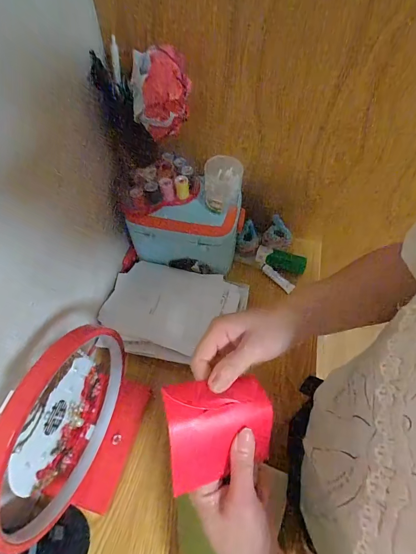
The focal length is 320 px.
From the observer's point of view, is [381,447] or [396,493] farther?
[381,447]

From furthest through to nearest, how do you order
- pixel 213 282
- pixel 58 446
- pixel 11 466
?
pixel 213 282 → pixel 58 446 → pixel 11 466

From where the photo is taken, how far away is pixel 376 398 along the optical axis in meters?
0.275

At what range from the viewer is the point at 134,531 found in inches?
18.73

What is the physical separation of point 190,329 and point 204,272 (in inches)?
4.64

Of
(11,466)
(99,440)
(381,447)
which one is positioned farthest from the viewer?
(99,440)

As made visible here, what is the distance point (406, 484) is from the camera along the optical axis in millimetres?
219

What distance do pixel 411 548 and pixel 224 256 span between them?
0.478 metres

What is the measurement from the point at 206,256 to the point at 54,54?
390 mm

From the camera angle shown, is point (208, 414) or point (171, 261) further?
point (171, 261)

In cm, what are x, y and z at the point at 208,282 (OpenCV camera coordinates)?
(0.1, 1.2, 63.6)

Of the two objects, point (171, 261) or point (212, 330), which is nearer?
point (212, 330)

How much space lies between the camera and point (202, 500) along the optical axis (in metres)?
0.258

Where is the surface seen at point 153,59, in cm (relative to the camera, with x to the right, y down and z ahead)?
(-7.5, -29.6, 43.4)

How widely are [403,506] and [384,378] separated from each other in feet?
0.300

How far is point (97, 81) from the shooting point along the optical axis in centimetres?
46.8

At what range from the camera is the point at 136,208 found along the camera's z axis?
57.8 cm

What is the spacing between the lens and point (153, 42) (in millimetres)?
426

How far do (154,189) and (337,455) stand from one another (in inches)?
18.47

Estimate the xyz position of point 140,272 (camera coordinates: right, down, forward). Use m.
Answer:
(-0.135, -0.008, 0.641)

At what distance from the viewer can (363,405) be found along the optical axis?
29.8 centimetres

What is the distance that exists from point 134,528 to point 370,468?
39.7cm

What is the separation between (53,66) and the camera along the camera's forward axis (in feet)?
1.539
